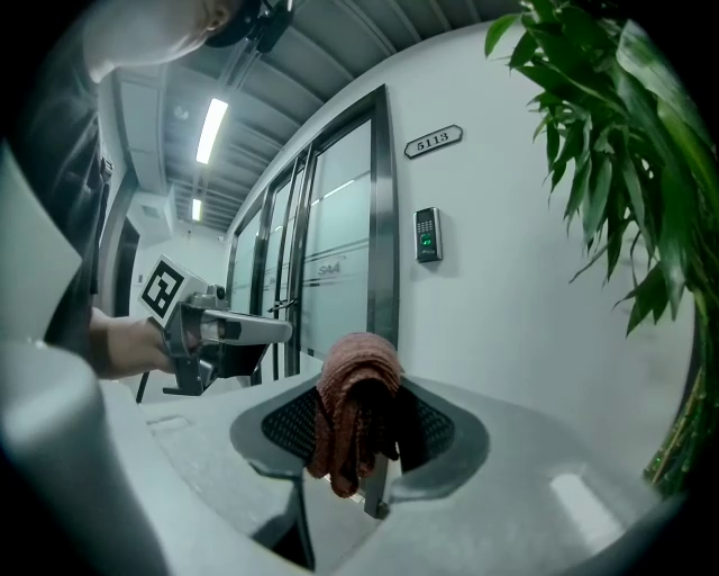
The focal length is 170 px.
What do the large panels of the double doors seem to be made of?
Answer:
Frosted glass
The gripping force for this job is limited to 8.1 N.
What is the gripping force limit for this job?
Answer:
The gripping force limit is 8.1 N.
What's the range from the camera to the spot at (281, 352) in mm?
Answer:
1202
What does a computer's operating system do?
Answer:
It manages the computer's hardware and lets other programs run on it.
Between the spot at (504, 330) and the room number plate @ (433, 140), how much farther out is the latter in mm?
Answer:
188
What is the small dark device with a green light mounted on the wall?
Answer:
It looks like a door access keypad with a small lit green panel.
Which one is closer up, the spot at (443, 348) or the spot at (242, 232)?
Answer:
spot at (443, 348)
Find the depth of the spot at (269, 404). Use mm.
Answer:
52
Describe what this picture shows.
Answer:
A wide-angle view from a gripper holding a reddish-brown cloth in a corridor, with a person holding another device on the left, glass doors behind and a leafy green plant on the right.
